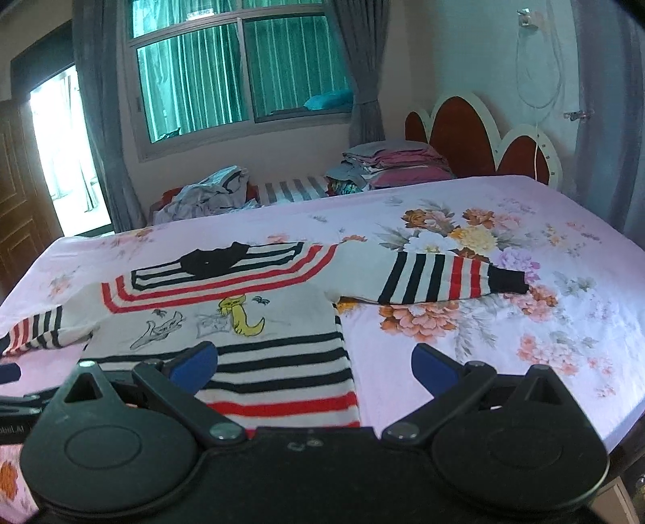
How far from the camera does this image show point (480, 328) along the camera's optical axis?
1.280 feet

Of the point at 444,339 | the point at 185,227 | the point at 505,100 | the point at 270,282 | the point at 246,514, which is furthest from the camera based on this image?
the point at 505,100

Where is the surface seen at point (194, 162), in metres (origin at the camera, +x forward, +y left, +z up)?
(1.922, 0.895, 0.814)

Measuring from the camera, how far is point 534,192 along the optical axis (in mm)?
776

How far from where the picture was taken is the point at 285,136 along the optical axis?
1.991m

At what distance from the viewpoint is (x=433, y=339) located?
39.1 cm

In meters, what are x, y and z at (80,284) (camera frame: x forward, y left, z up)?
(0.580, 0.601, -0.024)

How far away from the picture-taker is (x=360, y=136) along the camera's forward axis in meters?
2.053

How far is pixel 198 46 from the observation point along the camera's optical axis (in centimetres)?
250.7

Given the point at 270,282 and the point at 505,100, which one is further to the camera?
the point at 505,100

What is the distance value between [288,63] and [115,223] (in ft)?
7.800

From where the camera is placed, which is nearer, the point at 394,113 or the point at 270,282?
the point at 270,282

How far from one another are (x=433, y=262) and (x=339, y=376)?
0.310 metres

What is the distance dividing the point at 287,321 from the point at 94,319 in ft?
1.280

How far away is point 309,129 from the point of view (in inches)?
78.96

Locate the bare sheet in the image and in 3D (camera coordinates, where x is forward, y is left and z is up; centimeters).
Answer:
(524, 343), at (34.9, -29.8, -9.8)

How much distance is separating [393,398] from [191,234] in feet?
2.148

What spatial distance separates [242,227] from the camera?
76.0 centimetres
